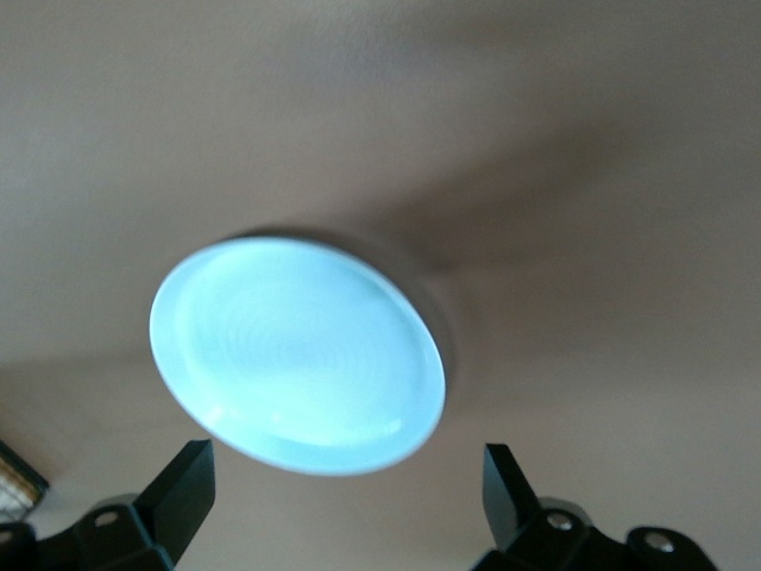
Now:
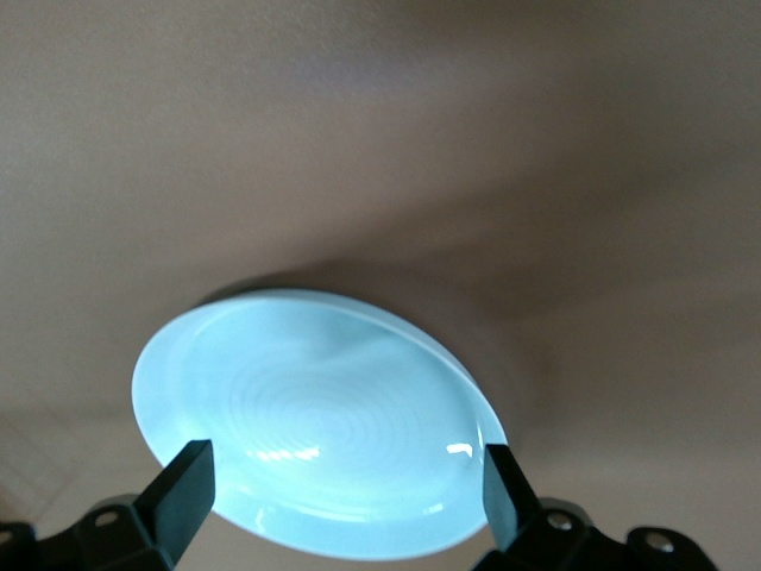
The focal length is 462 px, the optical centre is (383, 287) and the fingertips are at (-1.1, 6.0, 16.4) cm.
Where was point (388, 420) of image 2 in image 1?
[354, 354]
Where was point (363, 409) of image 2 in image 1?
[336, 346]
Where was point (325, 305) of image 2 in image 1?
[317, 253]
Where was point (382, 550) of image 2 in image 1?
[351, 465]
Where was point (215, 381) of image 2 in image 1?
[216, 321]
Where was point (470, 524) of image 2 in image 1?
[421, 435]
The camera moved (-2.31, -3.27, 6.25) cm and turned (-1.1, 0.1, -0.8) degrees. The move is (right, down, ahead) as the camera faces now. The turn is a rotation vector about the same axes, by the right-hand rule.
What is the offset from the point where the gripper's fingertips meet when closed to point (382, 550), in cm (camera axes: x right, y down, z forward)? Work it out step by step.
In image 1: (351, 465)
Lens distortion: small
Corrected for the turn = (351, 465) rotated by (1.1, -0.1, 0.8) degrees = (348, 454)
Shift in y = 454 - 550 = -96 px
Pixels from centre = 454 - 287 = 167 px
Depth = (focal length · move down - pixels from centre · move ahead) / shift = (462 · (-3.27) - 167 · 6.25) / (-96) = (-1510.74 - 1043.75) / (-96) = -2554.49 / (-96) = 26.6 cm
Right of the camera ≈ -0.1 cm
Down from the camera ≈ 15.3 cm
Offset = (right, down, depth) - fingertips = (-0.1, 15.3, 26.6) - (-1.1, 6.0, 16.4) = (1.0, 9.3, 10.2) cm
Is that point where the fingertips would close? no
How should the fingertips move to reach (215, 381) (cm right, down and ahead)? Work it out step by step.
In image 1: (216, 321)
Lens distortion: small
Corrected for the turn = (216, 321) rotated by (1.1, -0.1, 0.8) degrees = (215, 310)
Shift in y = 310 - 381 = -71 px
Pixels from centre = 310 - 287 = 23 px
Depth = (focal length · move down - pixels from centre · move ahead) / shift = (462 · (-3.27) - 23 · 6.25) / (-71) = (-1510.74 - 143.75) / (-71) = -1654.49 / (-71) = 23.3 cm
Right of the camera = (x - centre x) · depth / focal length = (215 - 383) · 23.3 / 462 = -8.5 cm
Down from the camera = (y - centre y) · depth / focal length = (381 - 287) · 23.3 / 462 = 4.7 cm
Offset = (right, down, depth) - fingertips = (-8.5, 4.7, 23.3) - (-1.1, 6.0, 16.4) = (-7.4, -1.3, 6.9) cm
Is that point where the fingertips would close? no
